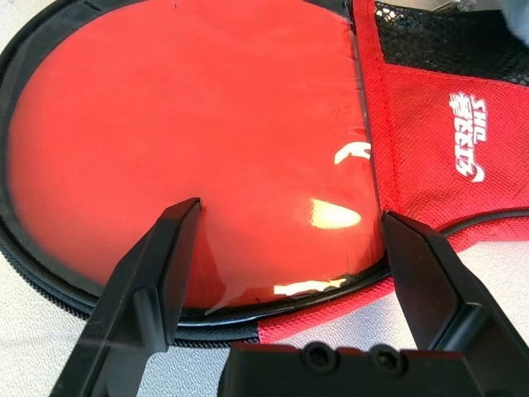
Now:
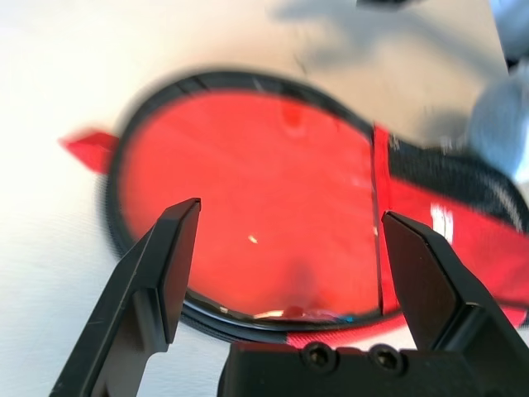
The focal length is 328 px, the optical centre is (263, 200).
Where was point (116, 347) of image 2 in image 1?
on the gripper
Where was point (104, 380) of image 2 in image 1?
on the gripper
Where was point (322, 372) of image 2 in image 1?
on the gripper
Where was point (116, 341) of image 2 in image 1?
on the gripper
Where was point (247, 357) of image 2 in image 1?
on the gripper
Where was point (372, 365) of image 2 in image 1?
on the gripper
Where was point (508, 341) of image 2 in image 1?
on the gripper
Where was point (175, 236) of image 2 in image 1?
on the gripper
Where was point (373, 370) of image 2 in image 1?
on the gripper
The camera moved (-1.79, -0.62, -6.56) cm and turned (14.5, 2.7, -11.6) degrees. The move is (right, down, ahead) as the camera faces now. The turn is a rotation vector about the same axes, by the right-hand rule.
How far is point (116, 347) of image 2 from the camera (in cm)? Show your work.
In image 1: it moves with the camera, so can't triangulate
Depth by eye ≈ 6.6 cm
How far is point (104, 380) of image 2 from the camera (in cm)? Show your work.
In image 1: it moves with the camera, so can't triangulate
Depth by eye ≈ 6.1 cm
